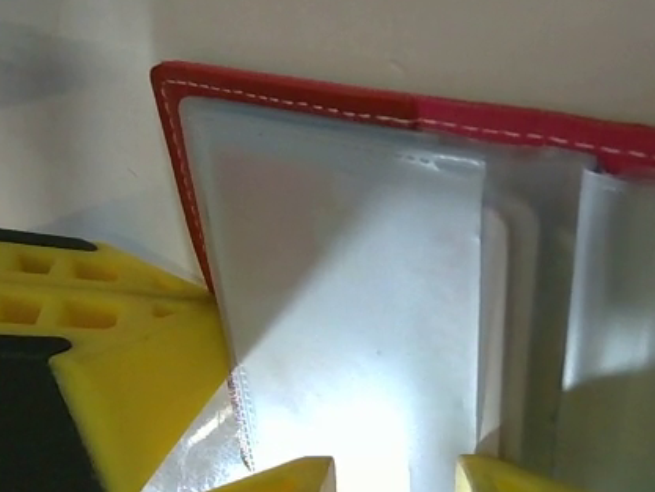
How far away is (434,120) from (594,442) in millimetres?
47

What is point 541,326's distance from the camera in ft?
0.25

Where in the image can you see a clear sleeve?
(344, 297)

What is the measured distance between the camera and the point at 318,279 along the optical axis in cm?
10.2

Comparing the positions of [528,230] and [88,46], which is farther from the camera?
[88,46]

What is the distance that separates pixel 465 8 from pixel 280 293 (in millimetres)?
58

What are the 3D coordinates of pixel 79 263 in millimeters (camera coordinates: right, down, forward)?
(-53, 4, 138)

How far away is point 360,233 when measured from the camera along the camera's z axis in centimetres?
9.1

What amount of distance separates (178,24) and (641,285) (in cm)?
9.0

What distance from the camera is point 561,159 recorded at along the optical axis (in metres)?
0.07

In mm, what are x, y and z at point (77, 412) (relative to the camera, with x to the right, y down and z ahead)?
(-42, 28, 107)

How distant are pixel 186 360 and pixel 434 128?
7.1 cm

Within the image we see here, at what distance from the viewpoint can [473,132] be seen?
0.07 m

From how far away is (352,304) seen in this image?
98mm

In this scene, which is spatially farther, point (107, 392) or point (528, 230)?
point (107, 392)

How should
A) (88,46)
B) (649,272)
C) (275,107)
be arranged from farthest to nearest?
(88,46) → (275,107) → (649,272)

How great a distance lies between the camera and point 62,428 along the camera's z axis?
107 mm

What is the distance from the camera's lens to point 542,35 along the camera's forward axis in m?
0.07
